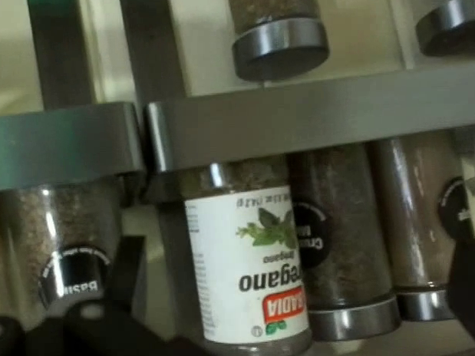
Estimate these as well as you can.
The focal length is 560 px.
How much length does the white oregano label seen at x=242, y=223 have? 5.6 cm
Is the white oregano label seen at x=242, y=223 small enough across to fit a 9.5 cm opening? yep
